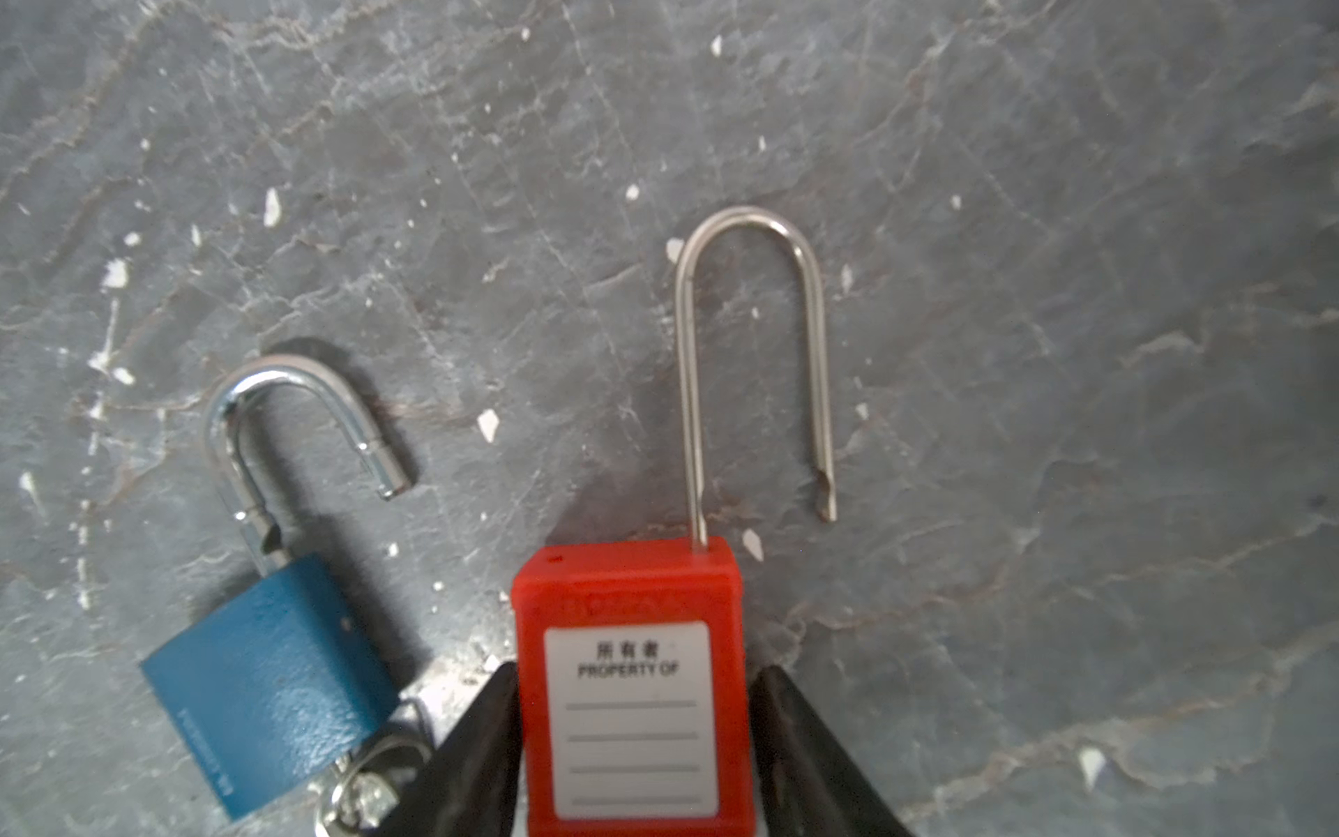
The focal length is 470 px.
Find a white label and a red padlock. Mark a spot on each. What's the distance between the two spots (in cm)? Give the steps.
White label: pixel (630, 675), depth ≈ 7.6 cm
Red padlock: pixel (630, 614), depth ≈ 7.6 cm
Offset across the image ≈ 0.9 cm
Depth offset = 7.6 − 7.6 = 0.0 cm
Total distance = √(offset across the image² + depth offset²) = √(0.9² + 0.0²) = 0.9 cm
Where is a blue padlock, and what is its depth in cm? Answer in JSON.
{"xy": [272, 684], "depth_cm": 8.7}
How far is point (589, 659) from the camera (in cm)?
7.7
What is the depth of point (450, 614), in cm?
9.9
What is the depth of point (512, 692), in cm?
8.3
